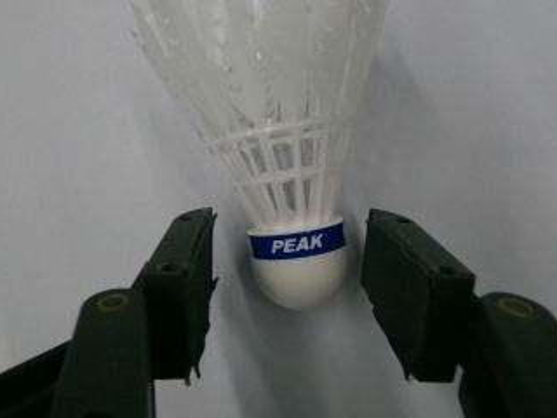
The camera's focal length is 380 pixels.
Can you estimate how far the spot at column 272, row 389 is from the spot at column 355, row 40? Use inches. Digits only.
3.6
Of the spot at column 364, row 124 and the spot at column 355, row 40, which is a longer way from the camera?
spot at column 364, row 124
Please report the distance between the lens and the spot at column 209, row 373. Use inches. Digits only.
4.2
